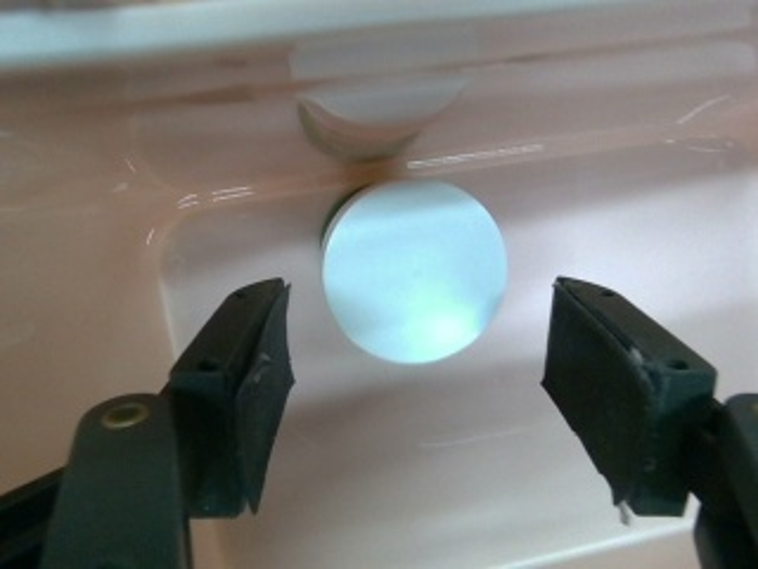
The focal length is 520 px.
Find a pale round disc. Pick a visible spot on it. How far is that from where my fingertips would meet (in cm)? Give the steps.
Where the fingertips would meet: at (413, 318), depth ≈ 11.4 cm
Pale round disc: at (413, 271), depth ≈ 10.8 cm
Ahead = object depth - fingertip depth = 10.8 - 11.4 = -0.6 cm
Right of the fingertips ≈ 0.0 cm
Down from the fingertips ≈ -1.0 cm
Distance = sqrt(ahead^2 + right^2 + down^2) = sqrt((-0.6)^2 + 0.0^2 + (-1.0)^2) = 1.2 cm
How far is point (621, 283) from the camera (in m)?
0.176
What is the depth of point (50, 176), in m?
0.137
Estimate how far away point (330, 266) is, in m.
0.107
